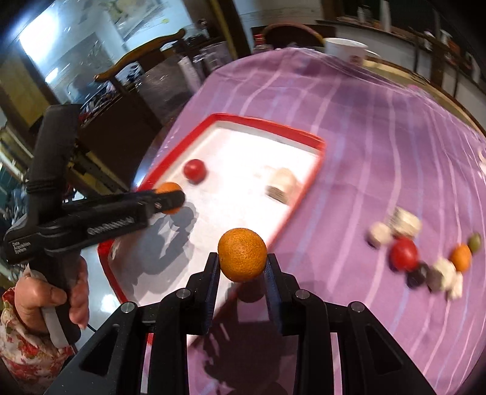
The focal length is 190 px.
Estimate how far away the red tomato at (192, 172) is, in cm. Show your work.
Real span ≈ 3.1 cm
Edges: (187, 179), (203, 162)
Span in pixels = sqrt((203 - 187)^2 + (179 - 162)^2) = 23 px
Depth = focal length * real span / span in pixels = 190 * 3.1 / 23 = 25.6 cm
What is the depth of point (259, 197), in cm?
21.5
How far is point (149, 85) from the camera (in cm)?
49.8
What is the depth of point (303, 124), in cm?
24.4
